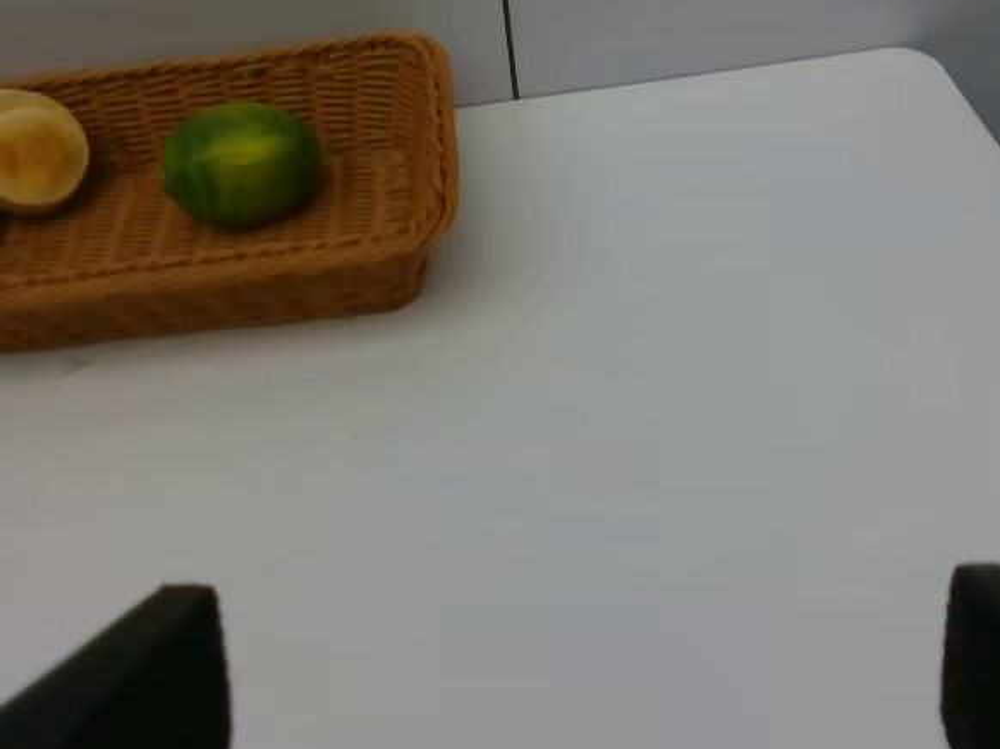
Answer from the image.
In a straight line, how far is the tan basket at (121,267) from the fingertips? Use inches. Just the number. 17.1
